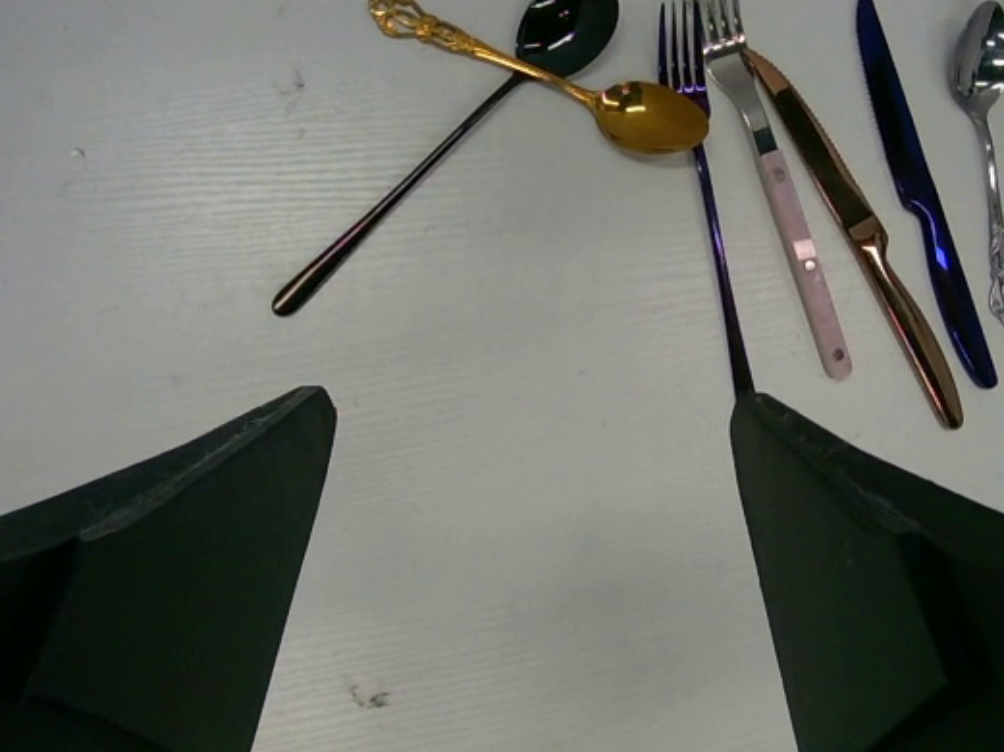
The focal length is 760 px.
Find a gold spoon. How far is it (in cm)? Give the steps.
Position in the image: (640, 116)
Edges: (376, 21), (703, 138)
Span in the image = sqrt((703 - 376)**2 + (138 - 21)**2) = 347 px
Physical span ~ 15.7 cm
Depth = focal length * physical span / span in the image = 760 * 15.7 / 347 = 34.4 cm
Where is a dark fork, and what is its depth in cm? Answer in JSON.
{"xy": [679, 43], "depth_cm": 36.0}
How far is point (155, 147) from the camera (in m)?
0.322
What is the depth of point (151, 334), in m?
0.318
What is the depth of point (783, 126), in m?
0.371
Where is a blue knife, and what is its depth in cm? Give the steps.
Position in the image: (902, 149)
Edges: (856, 12), (983, 386)
Span in the image = sqrt((983 - 856)**2 + (386 - 12)**2) = 395 px
Physical span ~ 20.0 cm
Depth = focal length * physical span / span in the image = 760 * 20.0 / 395 = 38.5 cm
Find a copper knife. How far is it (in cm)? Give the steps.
Position in the image: (860, 222)
Edges: (772, 64), (963, 419)
Span in the image = sqrt((963 - 772)**2 + (419 - 64)**2) = 403 px
Physical span ~ 20.2 cm
Depth = focal length * physical span / span in the image = 760 * 20.2 / 403 = 38.1 cm
